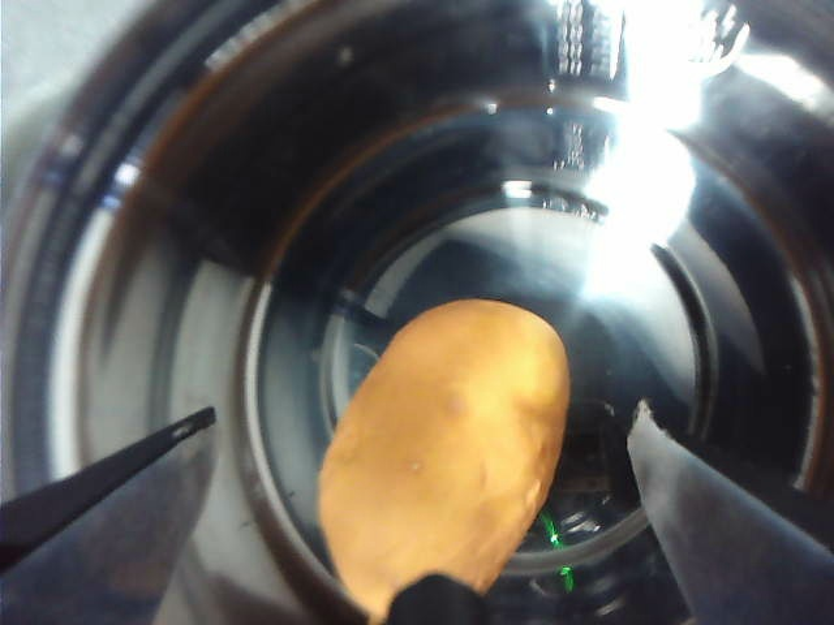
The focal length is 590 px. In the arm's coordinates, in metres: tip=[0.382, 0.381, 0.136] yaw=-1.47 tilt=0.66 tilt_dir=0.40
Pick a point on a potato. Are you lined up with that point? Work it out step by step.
Potato: pixel (450, 443)
Where the gripper would land, going straight down: (432, 425)
Error right in the picture ≈ 0.005 m
Error up in the picture ≈ -0.003 m
Picture right, in the arm's axes = (cos(yaw), sin(yaw)) = (cos(-1.47), sin(-1.47)) = (0.101, -0.995)
Picture up, in the arm's axes = (-sin(yaw), cos(yaw)) = (0.995, 0.101)
Move = error right × picture right + error up × picture up = 0.005 × (0.101, -0.995) + (-0.003) × (0.995, 0.101) = (-0.002, -0.005) m
Goal = tip + move = (0.382, 0.381) + (-0.002, -0.005) = (0.380, 0.376) m
Distance to move = √((-0.002)² + (-0.005)²) = 0.005 m
Lined up (within 0.02 m)? 0.005 < 0.02, so yes
